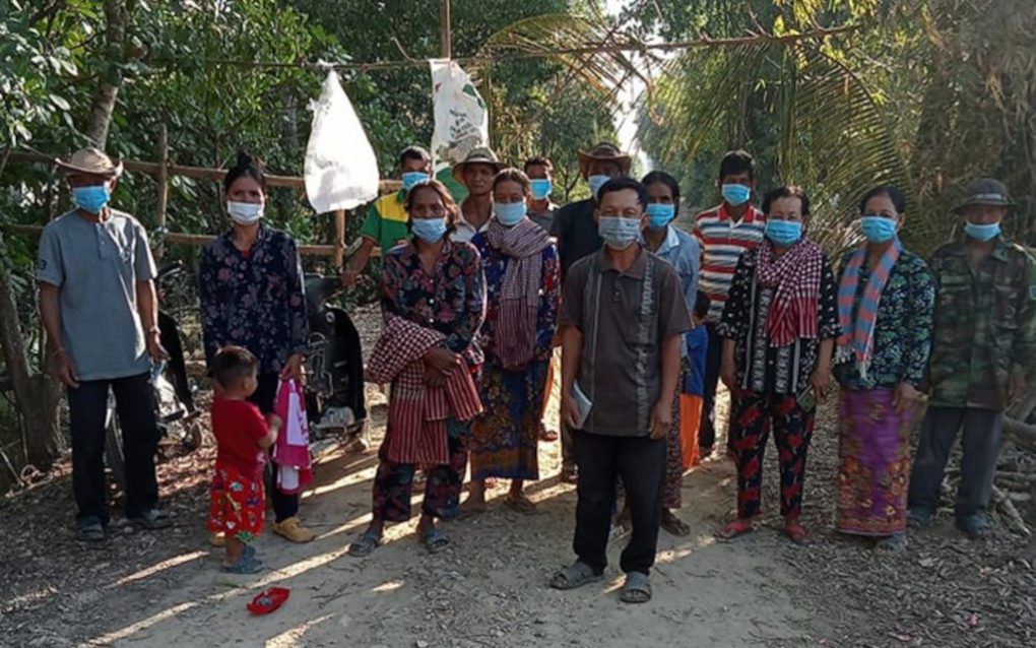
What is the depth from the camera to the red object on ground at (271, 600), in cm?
347.9
